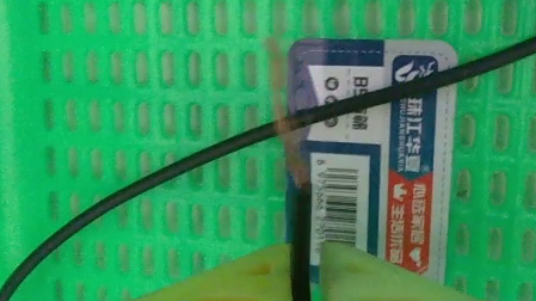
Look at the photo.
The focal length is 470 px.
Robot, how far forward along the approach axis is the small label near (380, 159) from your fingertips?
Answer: Around 1.4 centimeters
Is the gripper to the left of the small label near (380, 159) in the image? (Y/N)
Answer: Y
